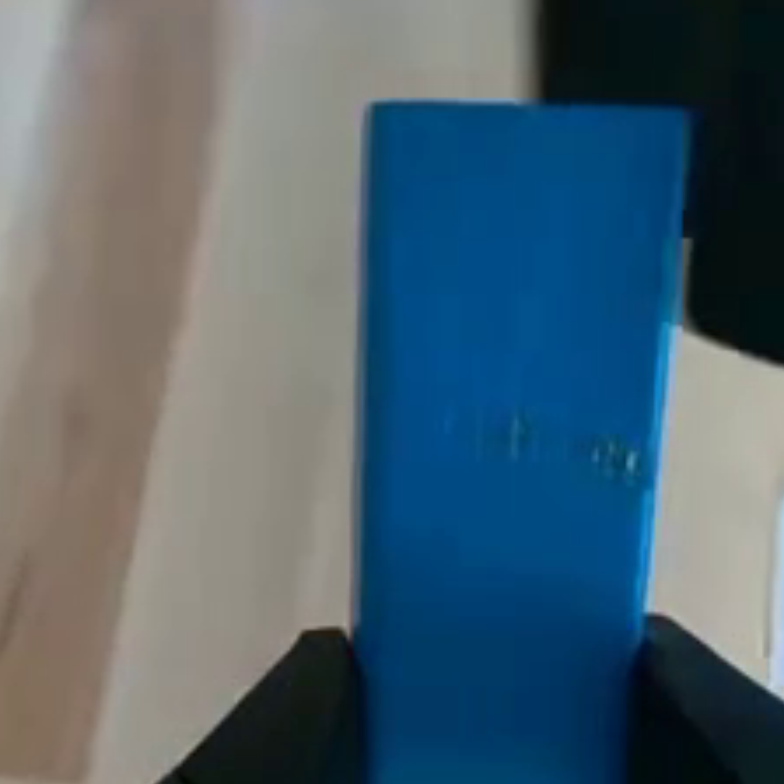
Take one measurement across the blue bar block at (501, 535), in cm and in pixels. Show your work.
Real size ≈ 2.3 cm
Opposite edges: (357, 533), (647, 539)
Apparent size = √((647 - 357)² + (539 - 533)²) = 290 px
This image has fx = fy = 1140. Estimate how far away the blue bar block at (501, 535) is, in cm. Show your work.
Depth = focal length · real size / apparent size = 1140 · 2.3 / 290 = 9.0 cm
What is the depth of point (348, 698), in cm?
9.0
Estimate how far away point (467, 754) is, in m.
0.094
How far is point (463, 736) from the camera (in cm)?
9.4
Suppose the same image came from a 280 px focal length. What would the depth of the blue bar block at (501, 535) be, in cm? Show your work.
Depth = focal length · real size / apparent size = 280 · 2.3 / 290 = 2.2 cm
